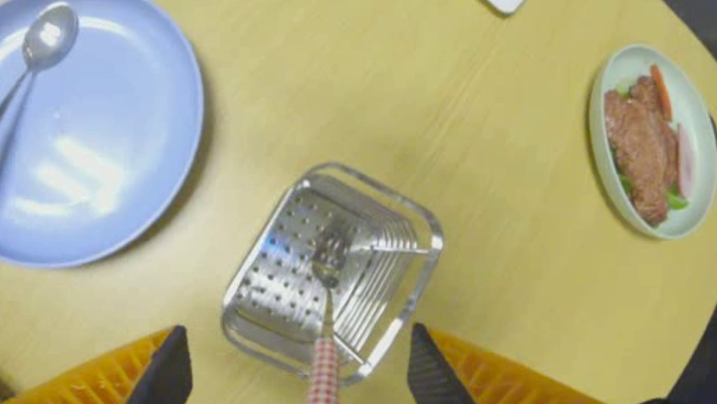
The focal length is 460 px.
For this image, determine the depth of the spot at (x=138, y=36). A rough figure will do.
about 27 centimeters
Give the pixel coordinates of a blue plate. Answer 'missing' if you can't see it.
(x=110, y=127)
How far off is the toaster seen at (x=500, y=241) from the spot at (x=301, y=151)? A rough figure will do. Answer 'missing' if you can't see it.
missing
Point to the round yellow table. Answer 'missing' if you can't see it.
(x=319, y=43)
From the spot at (x=648, y=229), how far is the spot at (x=249, y=120)? A rough figure will do.
about 35 centimeters
Do you have the spoon in sight? Write 1 for yes and 0 for no.
1
